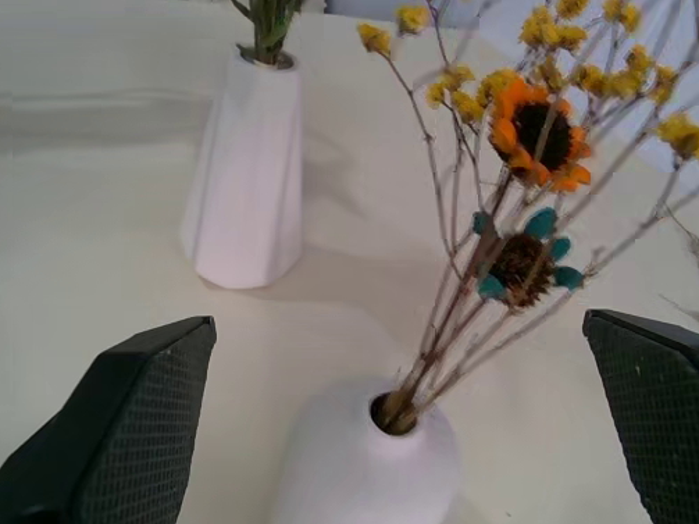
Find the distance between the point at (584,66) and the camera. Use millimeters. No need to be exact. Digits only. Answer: 187
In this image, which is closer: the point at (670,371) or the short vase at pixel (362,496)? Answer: point at (670,371)
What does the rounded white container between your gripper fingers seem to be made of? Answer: It looks like it is made of smooth, matte ceramic.
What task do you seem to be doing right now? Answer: Possibly reaching for the dried flowers or their vase
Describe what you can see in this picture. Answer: Two white vases stand on a pale surface, the nearer one holding dried stems with yellow, orange and teal flowers and the farther one holding green stems, with dark gripper fingers at both sides.
